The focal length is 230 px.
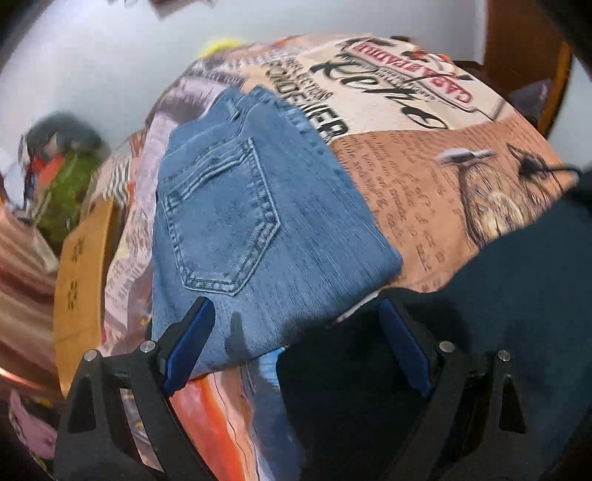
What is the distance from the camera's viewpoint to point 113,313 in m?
0.217

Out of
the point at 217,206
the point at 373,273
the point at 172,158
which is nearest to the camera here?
the point at 373,273

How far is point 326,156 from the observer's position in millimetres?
145

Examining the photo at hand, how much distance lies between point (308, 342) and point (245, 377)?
0.193 feet

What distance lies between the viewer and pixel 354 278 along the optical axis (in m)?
0.113

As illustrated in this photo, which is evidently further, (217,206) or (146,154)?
(146,154)

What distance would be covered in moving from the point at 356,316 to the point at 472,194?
13.8cm

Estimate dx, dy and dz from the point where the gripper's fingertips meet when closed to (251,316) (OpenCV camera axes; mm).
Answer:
(-28, 14, 4)

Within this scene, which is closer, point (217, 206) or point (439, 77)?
point (217, 206)

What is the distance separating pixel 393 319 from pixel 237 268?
103mm

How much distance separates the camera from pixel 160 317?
17.2cm

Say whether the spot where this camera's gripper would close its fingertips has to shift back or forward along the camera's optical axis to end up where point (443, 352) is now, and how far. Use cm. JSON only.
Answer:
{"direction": "back", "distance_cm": 6.9}

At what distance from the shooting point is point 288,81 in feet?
1.073

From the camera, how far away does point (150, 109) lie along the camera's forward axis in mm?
944

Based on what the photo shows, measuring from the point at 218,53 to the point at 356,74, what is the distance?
1.152 feet

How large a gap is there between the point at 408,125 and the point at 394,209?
0.413 feet

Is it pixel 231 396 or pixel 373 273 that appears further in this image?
pixel 231 396

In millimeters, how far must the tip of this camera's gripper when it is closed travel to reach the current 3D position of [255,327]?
32

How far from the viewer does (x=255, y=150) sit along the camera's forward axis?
0.180 m

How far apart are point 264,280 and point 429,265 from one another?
105mm

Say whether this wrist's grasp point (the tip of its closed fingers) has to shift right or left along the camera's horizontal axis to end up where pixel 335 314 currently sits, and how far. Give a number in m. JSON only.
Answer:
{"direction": "right", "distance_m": 0.021}

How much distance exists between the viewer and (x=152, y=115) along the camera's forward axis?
413mm

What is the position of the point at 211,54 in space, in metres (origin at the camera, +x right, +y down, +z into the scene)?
(-0.213, -0.457, 0.393)

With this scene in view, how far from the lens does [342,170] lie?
0.454 ft

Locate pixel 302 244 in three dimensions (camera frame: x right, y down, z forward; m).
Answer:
(0.004, 0.003, 0.132)

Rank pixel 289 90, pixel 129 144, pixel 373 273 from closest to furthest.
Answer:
pixel 373 273 < pixel 289 90 < pixel 129 144

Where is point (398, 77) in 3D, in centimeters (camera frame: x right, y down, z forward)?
(16.2, -25.6, 26.6)
